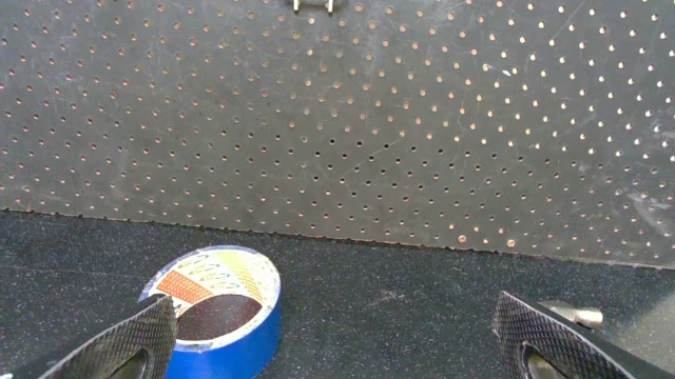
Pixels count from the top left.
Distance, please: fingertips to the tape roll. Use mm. 208 mm
